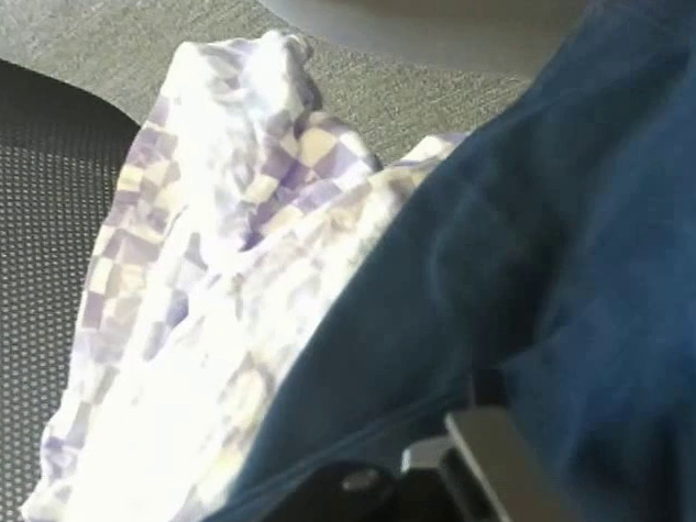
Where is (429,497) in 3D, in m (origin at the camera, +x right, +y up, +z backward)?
(0.012, -0.036, -0.120)

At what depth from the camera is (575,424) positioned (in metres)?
0.14

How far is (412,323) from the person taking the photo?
17.2 cm

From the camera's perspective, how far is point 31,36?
1.59 meters

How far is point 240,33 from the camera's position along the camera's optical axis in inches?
55.35

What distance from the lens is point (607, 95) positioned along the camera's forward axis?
7.28 inches

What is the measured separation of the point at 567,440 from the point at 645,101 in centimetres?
8.5

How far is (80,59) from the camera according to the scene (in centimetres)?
157.7

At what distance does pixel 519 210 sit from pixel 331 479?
0.09 metres

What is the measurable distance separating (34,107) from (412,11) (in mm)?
206

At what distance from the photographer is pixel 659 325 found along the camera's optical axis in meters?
0.15

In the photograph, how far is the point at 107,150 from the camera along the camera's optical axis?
406mm

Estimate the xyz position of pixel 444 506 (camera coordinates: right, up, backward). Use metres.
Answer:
(0.014, -0.037, -0.118)

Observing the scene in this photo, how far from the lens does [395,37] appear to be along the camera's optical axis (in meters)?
0.48

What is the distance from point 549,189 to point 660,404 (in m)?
0.06

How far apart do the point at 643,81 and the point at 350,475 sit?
12.0 centimetres

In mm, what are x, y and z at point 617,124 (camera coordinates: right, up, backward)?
(62, 31, -182)

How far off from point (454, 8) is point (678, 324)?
1.136 ft
